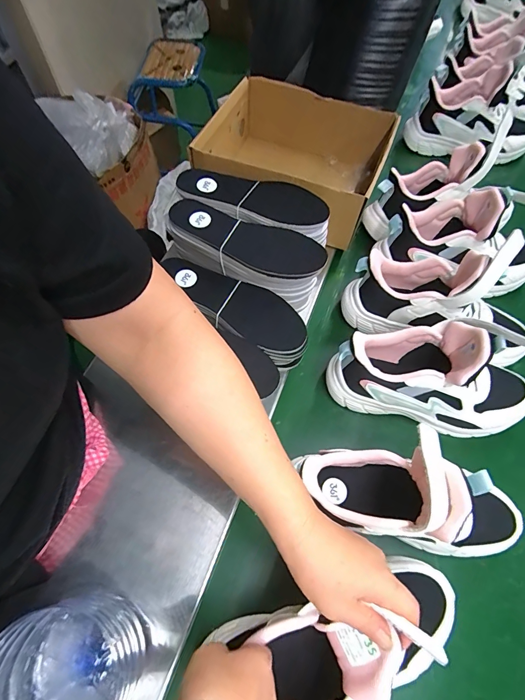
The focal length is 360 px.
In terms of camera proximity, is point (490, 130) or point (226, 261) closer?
point (226, 261)

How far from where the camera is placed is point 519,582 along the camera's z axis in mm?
383

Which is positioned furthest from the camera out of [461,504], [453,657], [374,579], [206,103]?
[206,103]

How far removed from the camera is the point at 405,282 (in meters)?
0.50

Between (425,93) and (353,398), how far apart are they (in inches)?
23.39

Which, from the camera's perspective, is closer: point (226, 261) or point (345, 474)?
point (345, 474)

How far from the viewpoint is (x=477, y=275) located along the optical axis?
391 millimetres

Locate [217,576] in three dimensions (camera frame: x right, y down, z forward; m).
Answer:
(-0.060, 0.299, 0.473)

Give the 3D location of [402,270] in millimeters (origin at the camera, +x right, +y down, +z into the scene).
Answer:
(185, -105, 480)

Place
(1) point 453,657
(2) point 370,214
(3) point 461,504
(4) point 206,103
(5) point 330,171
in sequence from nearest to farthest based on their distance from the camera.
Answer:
(3) point 461,504, (1) point 453,657, (2) point 370,214, (5) point 330,171, (4) point 206,103

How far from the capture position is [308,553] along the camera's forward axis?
0.814 feet

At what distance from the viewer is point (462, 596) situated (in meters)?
0.37

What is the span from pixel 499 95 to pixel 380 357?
65.1cm

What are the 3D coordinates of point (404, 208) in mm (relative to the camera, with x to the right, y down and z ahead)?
(190, -190, 487)

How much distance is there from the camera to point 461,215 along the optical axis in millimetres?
517

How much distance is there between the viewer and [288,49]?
938 mm

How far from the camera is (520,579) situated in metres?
0.39

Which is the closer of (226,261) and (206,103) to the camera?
(226,261)

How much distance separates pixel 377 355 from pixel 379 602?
0.27m

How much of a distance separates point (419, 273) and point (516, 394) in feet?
0.61

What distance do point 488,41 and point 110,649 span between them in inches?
45.43

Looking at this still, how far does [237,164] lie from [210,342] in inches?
13.80

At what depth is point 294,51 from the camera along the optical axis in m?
0.93
